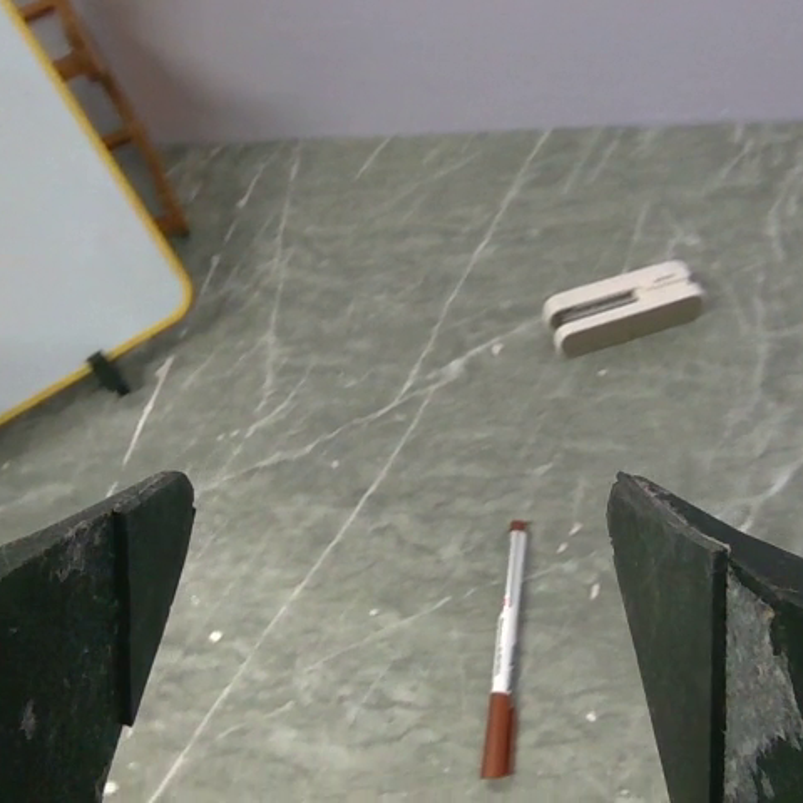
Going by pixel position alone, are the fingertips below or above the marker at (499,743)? above
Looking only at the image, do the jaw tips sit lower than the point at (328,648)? no
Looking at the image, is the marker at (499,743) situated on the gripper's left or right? right
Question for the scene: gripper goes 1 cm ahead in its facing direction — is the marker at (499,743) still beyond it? yes
